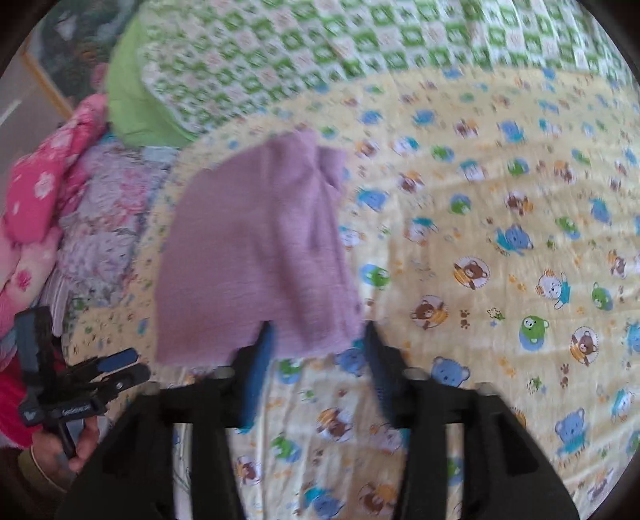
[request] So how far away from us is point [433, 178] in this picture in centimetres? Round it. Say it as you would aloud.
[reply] twenty-three centimetres
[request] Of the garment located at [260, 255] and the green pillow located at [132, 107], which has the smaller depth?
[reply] the garment
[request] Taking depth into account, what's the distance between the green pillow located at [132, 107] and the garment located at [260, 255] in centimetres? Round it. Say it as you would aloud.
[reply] sixty-three centimetres
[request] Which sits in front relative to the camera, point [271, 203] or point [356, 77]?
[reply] point [271, 203]
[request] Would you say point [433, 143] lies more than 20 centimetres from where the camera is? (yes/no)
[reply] yes
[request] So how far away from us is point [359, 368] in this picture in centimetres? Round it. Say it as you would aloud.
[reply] eighteen centimetres
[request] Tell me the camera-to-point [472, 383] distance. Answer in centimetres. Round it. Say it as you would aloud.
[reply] thirteen centimetres
